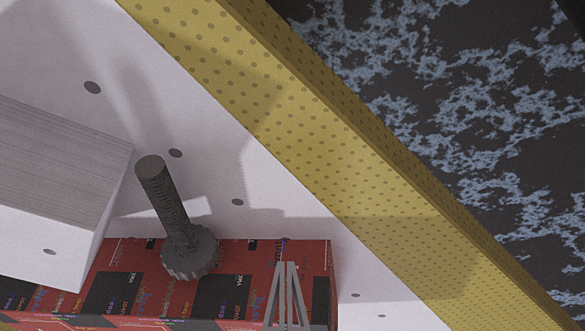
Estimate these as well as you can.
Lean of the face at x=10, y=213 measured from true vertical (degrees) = 90
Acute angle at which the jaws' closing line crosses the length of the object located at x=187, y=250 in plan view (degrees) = 87
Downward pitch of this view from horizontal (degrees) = 40
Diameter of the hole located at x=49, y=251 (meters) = 0.007
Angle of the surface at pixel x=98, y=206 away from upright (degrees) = 0
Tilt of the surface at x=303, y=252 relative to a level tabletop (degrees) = 90
